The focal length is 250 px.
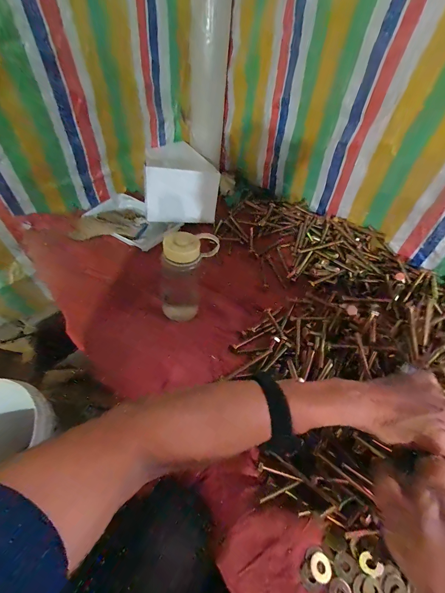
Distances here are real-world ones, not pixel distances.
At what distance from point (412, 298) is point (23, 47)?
0.872 meters

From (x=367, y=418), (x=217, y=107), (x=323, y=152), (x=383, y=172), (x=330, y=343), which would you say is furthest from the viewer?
(x=217, y=107)

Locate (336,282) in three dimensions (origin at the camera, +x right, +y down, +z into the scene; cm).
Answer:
(24.2, -3.0, 54.3)

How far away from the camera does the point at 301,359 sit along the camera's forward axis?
43.8 centimetres

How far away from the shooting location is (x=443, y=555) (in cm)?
18.2

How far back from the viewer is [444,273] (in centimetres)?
51.3

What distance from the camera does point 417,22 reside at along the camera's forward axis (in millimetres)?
384

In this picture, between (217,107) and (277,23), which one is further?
(217,107)

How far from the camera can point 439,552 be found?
0.184 m

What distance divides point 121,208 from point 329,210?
577 mm

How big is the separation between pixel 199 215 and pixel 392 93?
45.0 cm

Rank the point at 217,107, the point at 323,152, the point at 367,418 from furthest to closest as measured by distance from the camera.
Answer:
the point at 217,107
the point at 323,152
the point at 367,418

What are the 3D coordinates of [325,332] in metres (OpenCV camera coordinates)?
(0.185, 0.064, 0.456)

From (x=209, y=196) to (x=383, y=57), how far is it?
1.332 feet

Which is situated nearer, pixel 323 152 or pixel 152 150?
pixel 323 152

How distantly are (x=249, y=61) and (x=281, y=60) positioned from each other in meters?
0.101

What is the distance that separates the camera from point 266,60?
0.597 m

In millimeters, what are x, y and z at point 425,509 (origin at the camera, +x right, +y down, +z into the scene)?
(161, 169, 202)

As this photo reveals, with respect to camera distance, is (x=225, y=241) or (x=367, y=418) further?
(x=225, y=241)

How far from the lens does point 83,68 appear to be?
521 mm

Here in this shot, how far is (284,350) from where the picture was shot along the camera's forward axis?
17.54 inches

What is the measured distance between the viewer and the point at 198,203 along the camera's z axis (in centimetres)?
65.6

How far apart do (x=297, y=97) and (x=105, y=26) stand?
0.421m
